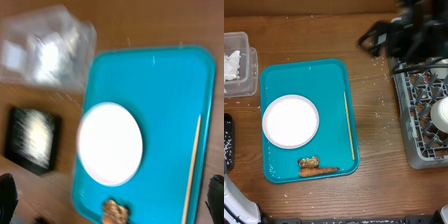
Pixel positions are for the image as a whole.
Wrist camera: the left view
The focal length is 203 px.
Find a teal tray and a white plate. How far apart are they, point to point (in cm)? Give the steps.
Teal tray: pixel (164, 81), depth ~ 41.7 cm
White plate: pixel (110, 144), depth ~ 47.0 cm
Gap in the image plane ~ 17.8 cm
Depth gap = 47.0 - 41.7 = 5.3 cm
Total distance = sqrt(gap in the image plane**2 + depth gap**2) = sqrt(17.8**2 + 5.3**2) = 18.6 cm
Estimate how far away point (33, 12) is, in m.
0.747
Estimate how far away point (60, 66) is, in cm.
57.3
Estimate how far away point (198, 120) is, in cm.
36.9
